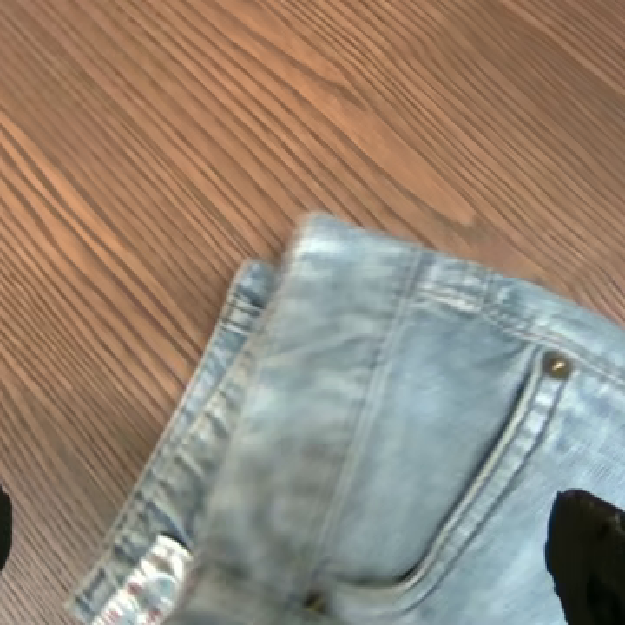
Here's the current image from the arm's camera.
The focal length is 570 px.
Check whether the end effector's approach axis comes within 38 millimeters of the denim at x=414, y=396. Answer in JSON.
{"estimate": false}
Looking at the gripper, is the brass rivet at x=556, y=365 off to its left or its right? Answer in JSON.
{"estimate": "right"}
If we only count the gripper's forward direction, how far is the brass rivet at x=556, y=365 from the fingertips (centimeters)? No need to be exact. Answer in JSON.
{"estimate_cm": 13}
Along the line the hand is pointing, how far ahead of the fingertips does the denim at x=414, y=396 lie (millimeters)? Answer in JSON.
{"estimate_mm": 121}
